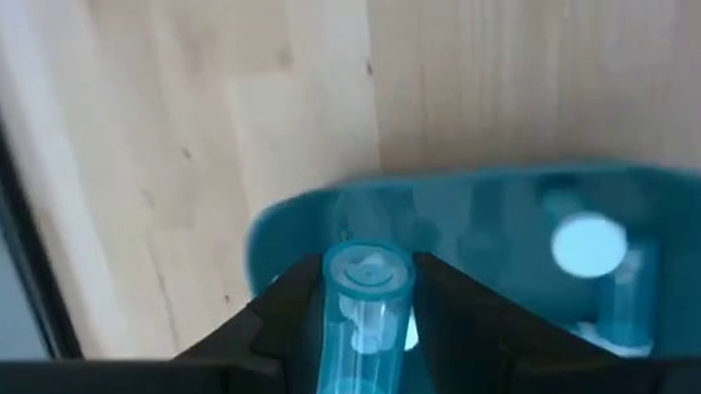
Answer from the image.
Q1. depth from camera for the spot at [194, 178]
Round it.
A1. About 29 centimeters

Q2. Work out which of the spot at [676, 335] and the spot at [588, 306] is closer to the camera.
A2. The spot at [676, 335]

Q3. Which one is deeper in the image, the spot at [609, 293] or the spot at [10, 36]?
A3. The spot at [10, 36]

